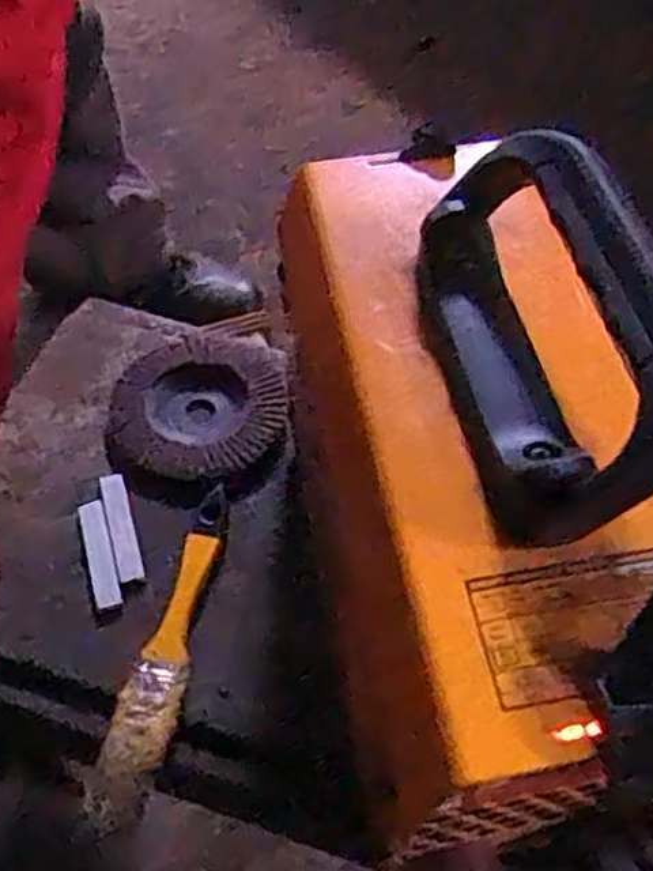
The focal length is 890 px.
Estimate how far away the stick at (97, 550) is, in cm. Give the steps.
Edges: (87, 503), (111, 610)
True size ≈ 5.6 cm
Apparent size = sqrt((111 - 87)^2 + (610 - 503)^2) = 110 px
Distance from the camera = focal length * true size / apparent size = 890 * 5.6 / 110 = 45.3 cm
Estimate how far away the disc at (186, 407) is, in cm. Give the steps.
Edges: (108, 407), (288, 407)
True size ≈ 10.3 cm
Apparent size = 288 - 108 = 180 px
Distance from the camera = focal length * true size / apparent size = 890 * 10.3 / 180 = 50.9 cm
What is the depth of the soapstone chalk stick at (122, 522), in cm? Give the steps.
Edges: (110, 475), (134, 583)
True size ≈ 5.7 cm
Apparent size = sqrt((134 - 110)^2 + (583 - 475)^2) = 111 px
Distance from the camera = focal length * true size / apparent size = 890 * 5.7 / 111 = 45.7 cm
